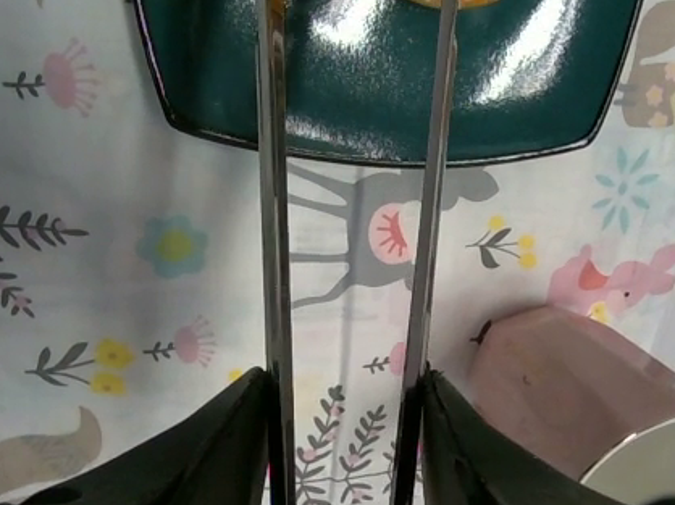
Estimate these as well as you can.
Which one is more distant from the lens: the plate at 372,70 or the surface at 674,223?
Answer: The surface at 674,223, it's more distant.
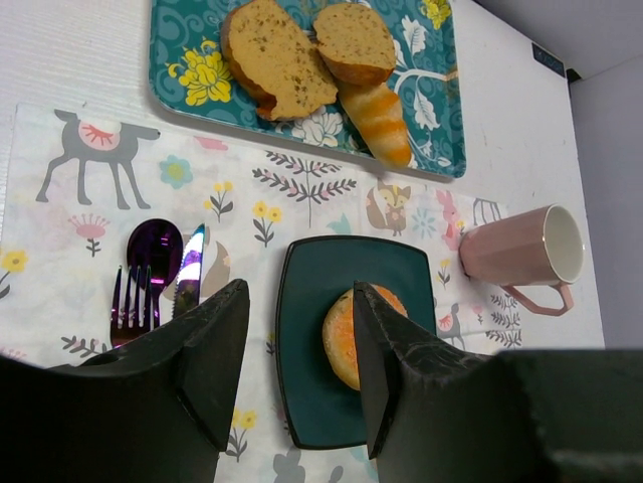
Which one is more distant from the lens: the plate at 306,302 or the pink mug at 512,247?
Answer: The pink mug, it's more distant.
